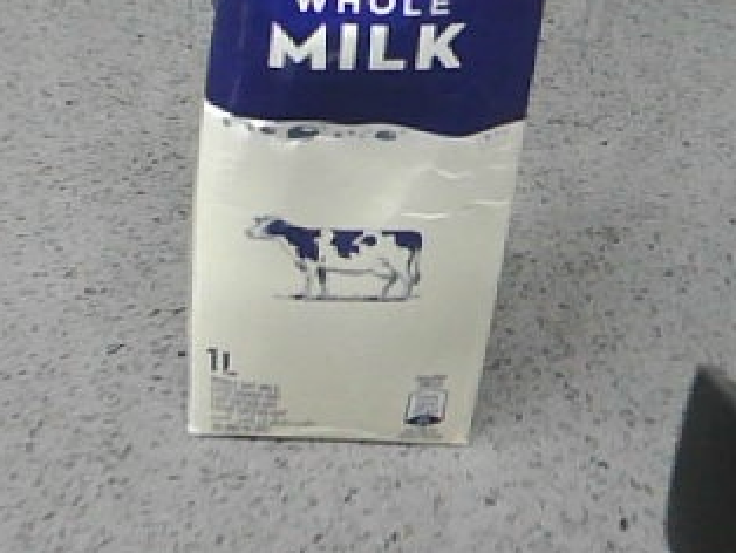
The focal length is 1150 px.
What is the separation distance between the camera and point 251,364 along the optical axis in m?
0.28

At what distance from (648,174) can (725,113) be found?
54 mm

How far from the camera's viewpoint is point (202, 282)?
262 mm

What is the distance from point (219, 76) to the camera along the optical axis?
22.0cm

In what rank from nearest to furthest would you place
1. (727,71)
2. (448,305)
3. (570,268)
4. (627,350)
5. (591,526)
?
(448,305) < (591,526) < (627,350) < (570,268) < (727,71)

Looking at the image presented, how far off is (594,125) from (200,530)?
22.1 centimetres

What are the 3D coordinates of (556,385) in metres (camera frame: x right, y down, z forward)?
(0.053, 0.030, 0.329)

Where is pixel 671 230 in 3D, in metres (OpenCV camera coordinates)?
(0.099, -0.015, 0.384)

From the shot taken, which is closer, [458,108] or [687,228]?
[458,108]

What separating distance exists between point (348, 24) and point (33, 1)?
290mm

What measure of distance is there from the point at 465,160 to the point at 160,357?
12.6 centimetres

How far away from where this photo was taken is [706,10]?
49.4 centimetres

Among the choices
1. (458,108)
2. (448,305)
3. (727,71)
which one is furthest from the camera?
(727,71)

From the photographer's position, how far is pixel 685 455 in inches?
4.12

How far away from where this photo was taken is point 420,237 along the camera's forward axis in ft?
0.83

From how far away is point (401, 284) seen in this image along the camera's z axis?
0.26m

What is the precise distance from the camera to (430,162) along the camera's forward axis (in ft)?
0.77

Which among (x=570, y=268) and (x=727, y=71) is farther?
(x=727, y=71)

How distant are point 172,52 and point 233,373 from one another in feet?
0.64

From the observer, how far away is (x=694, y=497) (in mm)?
102

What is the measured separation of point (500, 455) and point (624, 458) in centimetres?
3.3

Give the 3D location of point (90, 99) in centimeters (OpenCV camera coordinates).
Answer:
(-10.1, -6.5, 41.1)

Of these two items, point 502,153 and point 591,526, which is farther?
point 591,526
